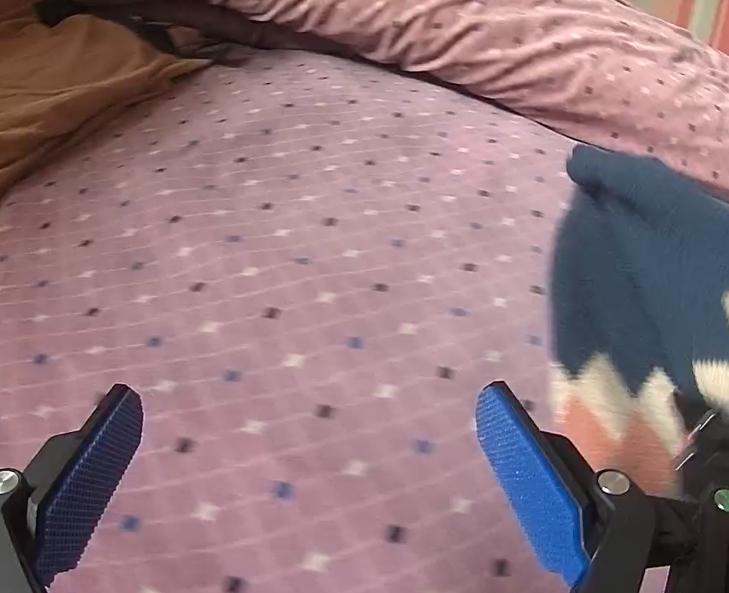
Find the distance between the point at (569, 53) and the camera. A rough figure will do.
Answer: Around 46 centimeters
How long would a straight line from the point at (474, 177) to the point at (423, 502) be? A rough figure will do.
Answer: Around 30 centimeters
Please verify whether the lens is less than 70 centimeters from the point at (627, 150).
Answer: Yes
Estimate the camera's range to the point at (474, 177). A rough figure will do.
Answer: Around 40 centimeters
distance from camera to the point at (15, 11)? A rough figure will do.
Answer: Around 48 centimeters
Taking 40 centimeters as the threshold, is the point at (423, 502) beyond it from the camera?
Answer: No
